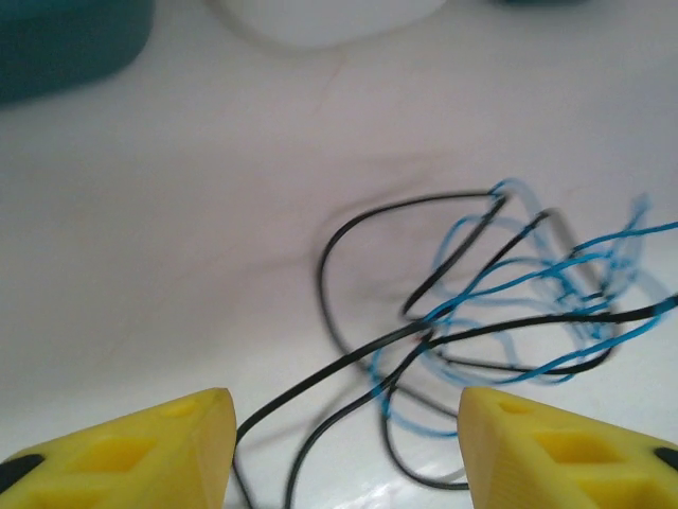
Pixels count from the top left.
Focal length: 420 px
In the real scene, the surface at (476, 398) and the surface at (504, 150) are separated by 20.2 cm, point to point.
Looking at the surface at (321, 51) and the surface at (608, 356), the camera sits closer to the surface at (321, 51).
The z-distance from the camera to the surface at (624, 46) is 31.5 cm.
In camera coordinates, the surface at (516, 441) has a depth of 6.6 cm.
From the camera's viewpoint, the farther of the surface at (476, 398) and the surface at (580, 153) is the surface at (580, 153).
